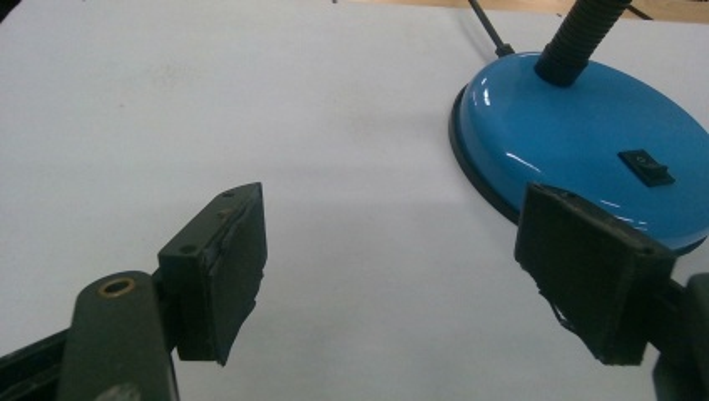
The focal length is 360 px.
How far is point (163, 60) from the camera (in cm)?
21.0
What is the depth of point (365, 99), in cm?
21.3
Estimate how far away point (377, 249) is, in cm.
15.2
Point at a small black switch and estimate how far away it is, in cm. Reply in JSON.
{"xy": [651, 171], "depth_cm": 16.2}
